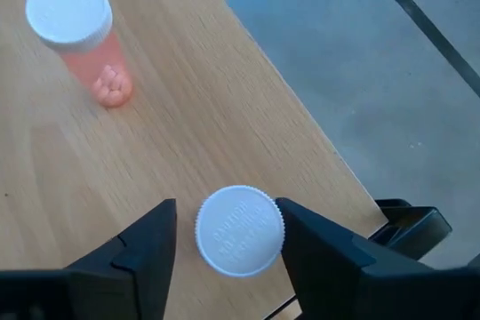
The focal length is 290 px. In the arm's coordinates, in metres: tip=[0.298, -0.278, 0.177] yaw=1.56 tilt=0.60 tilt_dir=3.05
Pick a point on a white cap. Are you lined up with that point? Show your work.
White cap: at (239, 230)
Where the gripper would land if lowered straight down: (231, 209)
Error right in the picture ≈ -0.001 m
Error up in the picture ≈ -0.007 m
Picture right, in the arm's axes = (cos(yaw), sin(yaw)) = (cos(1.56), sin(1.56)) = (0.011, 1.000)
Picture up, in the arm's axes = (-sin(yaw), cos(yaw)) = (-1.000, 0.011)
Move = error right × picture right + error up × picture up = -0.001 × (0.011, 1.000) + (-0.007) × (-1.000, 0.011) = (0.007, -0.001) m
Target = tip + move = (0.298, -0.278) + (0.007, -0.001) = (0.305, -0.279) m
Length of the move = √(0.007² + (-0.001)²) = 0.007 m
Lined up (within 0.02 m)? 0.007 < 0.02, so yes
